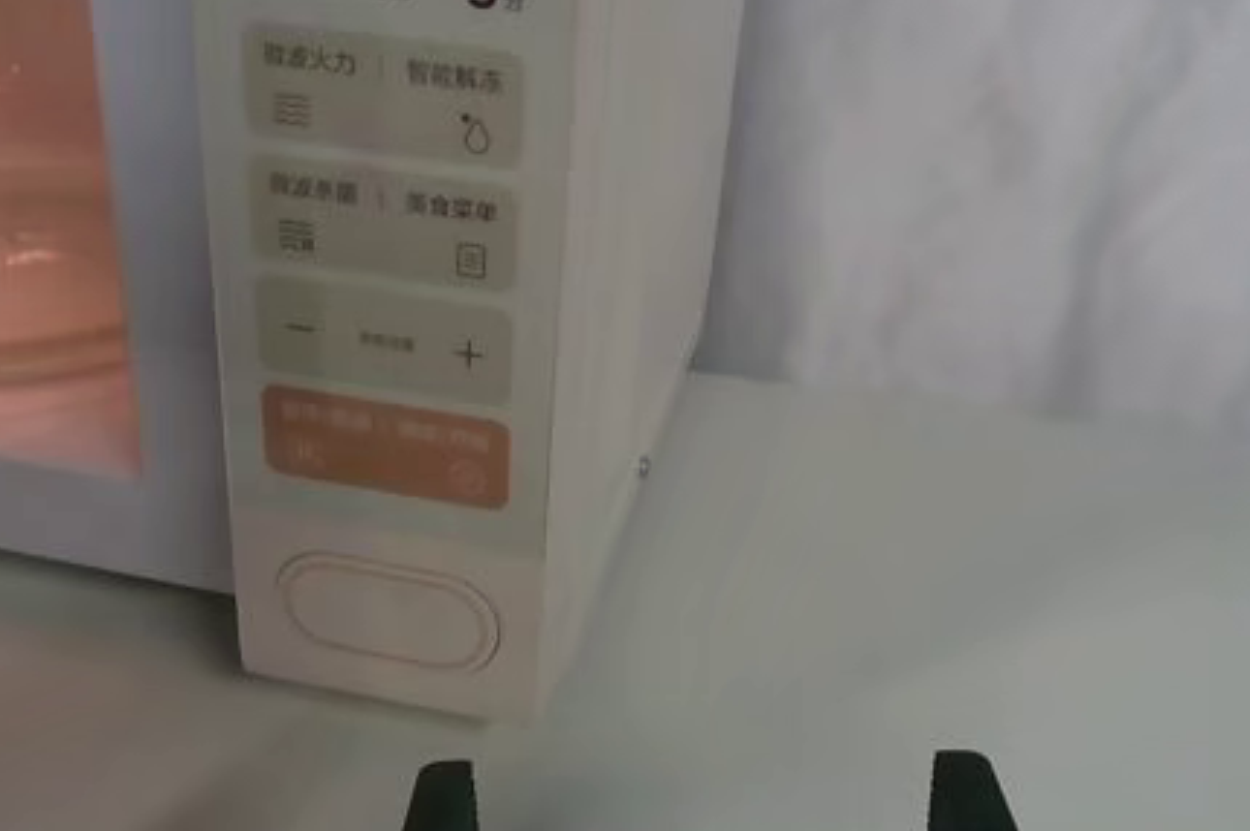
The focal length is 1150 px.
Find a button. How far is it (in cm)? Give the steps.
Location: (393, 611)
Opposite edges: (280, 591), (497, 634)
Size in the image = sqrt((497 - 280)^2 + (634 - 591)^2) = 221 px
True size ≈ 5.5 cm
Distance from the camera = focal length * true size / size in the image = 1150 * 5.5 / 221 = 28.6 cm
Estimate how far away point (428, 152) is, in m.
0.227
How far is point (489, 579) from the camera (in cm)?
26.9
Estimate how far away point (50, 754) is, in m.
0.281
